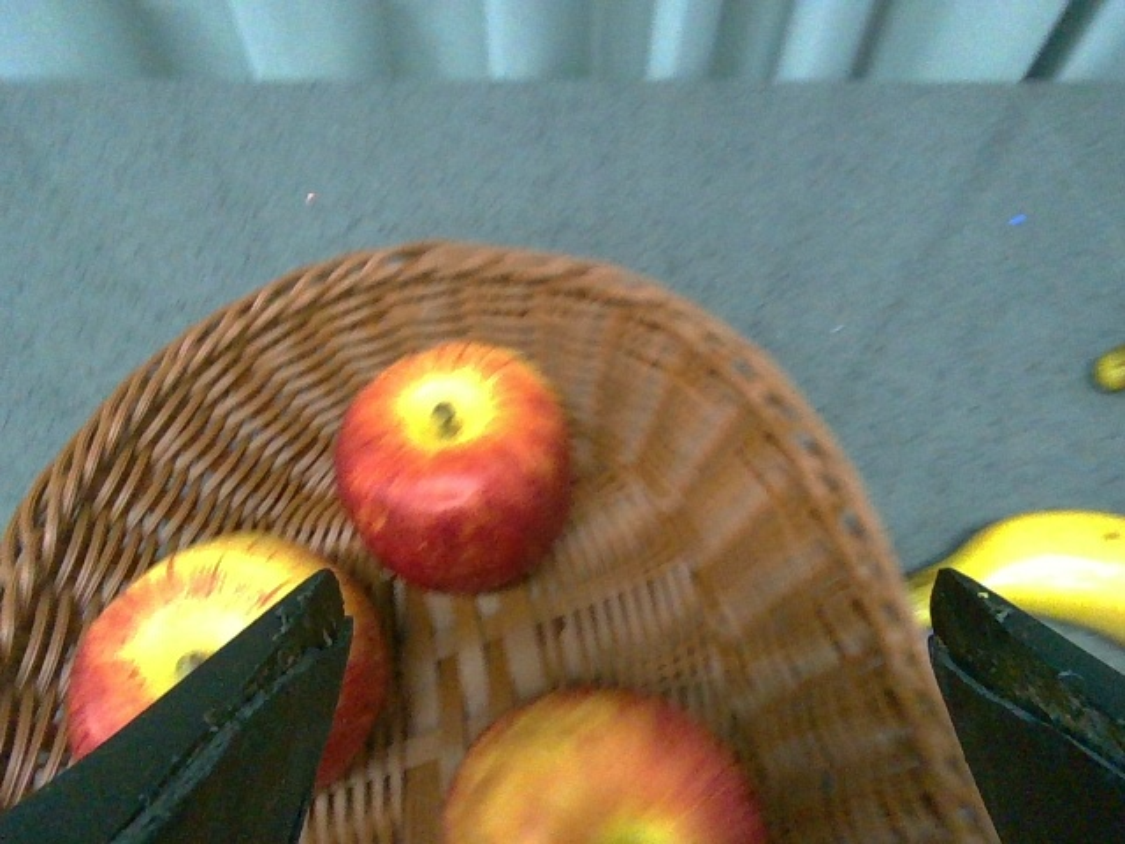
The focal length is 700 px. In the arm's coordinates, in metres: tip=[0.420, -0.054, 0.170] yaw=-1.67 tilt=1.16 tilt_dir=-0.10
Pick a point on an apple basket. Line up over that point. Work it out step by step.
Apple basket: at (721, 575)
Where the gripper would land: (593, 717)
Offset right in the image ≈ 0.046 m
Offset up in the image ≈ 0.056 m
Image right, in the arm's axes = (cos(yaw), sin(yaw)) = (cos(-1.67), sin(-1.67)) = (-0.099, -0.995)
Image up, in the arm's axes = (-sin(yaw), cos(yaw)) = (0.995, -0.099)
Move = offset right × image right + offset up × image up = 0.046 × (-0.099, -0.995) + 0.056 × (0.995, -0.099) = (0.051, -0.051) m
New position = tip + move = (0.420, -0.054) + (0.051, -0.051) = (0.471, -0.105) m
Distance to move = √(0.051² + (-0.051)²) = 0.072 m
Lined up to begin with (within 0.02 m)? 0.072 ≥ 0.02, so no
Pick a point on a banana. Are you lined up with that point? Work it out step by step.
Banana: at (1052, 561)
Where the gripper would land: (593, 717)
Offset right in the image ≈ 0.157 m
Offset up in the image ≈ 0.061 m
Image right, in the arm's axes = (cos(yaw), sin(yaw)) = (cos(-1.67), sin(-1.67)) = (-0.099, -0.995)
Image up, in the arm's axes = (-sin(yaw), cos(yaw)) = (0.995, -0.099)
Move = offset right × image right + offset up × image up = 0.157 × (-0.099, -0.995) + 0.061 × (0.995, -0.099) = (0.045, -0.162) m
New position = tip + move = (0.420, -0.054) + (0.045, -0.162) = (0.465, -0.216) m
Distance to move = √(0.045² + (-0.162)²) = 0.168 m
Lined up (within 0.02 m)? 0.168 ≥ 0.02, so no
